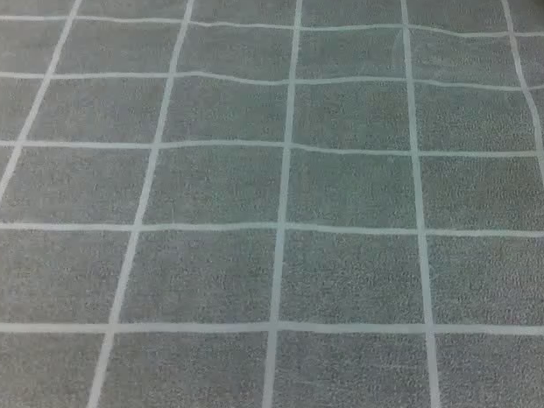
Please report the distance between the lens and the spot at pixel (424, 340).
A) 168.1 cm
B) 23.9 cm
C) 87.8 cm
D) 45.8 cm
B
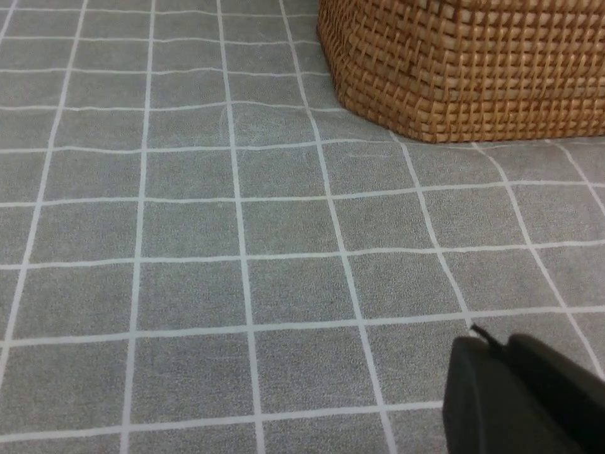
Please report the distance between the lens and the spot at pixel (307, 232).
A) 28.5 cm
B) 46.2 cm
A
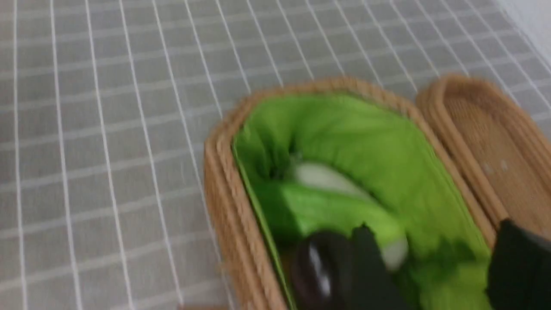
Please report the distance between the lens and the spot at pixel (154, 88).
A) 10.4 cm
B) 21.6 cm
C) 5.0 cm
D) 44.7 cm
D
